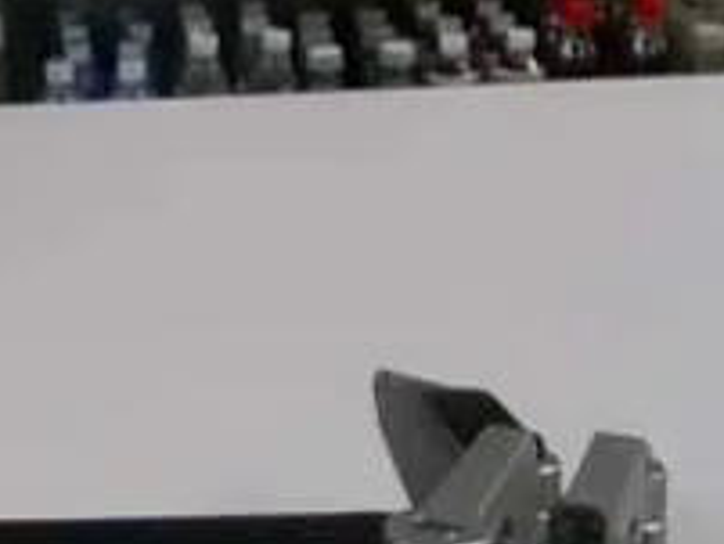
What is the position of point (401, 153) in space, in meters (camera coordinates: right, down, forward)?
(0.015, -0.052, 0.527)

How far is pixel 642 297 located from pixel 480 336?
0.202 feet

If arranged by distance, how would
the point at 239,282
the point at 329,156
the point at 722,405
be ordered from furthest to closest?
the point at 329,156
the point at 239,282
the point at 722,405

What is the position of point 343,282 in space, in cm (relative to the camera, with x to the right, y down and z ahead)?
(-0.8, 0.3, 42.1)

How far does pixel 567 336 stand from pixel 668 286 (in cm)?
5.2

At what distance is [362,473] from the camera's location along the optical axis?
32.9 cm

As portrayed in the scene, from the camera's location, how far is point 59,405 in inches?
13.55

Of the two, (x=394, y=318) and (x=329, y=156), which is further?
(x=329, y=156)

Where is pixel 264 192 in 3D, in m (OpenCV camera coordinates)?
(-0.041, -0.033, 0.485)

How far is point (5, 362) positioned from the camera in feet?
1.189

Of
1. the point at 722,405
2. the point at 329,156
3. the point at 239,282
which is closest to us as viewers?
the point at 722,405

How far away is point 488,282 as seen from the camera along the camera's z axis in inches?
16.75

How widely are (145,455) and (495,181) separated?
22.4 cm

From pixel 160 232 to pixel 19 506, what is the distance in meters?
0.165

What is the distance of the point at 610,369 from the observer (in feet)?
1.247

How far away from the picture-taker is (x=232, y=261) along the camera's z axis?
1.414ft

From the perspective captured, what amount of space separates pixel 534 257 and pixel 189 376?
14.3 cm

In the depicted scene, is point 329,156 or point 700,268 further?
point 329,156

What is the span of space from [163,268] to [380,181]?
116mm

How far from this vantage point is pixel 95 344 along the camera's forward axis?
374 millimetres

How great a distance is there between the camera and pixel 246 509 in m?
0.312

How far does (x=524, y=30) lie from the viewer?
136.8 centimetres

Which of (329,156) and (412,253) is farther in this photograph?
(329,156)
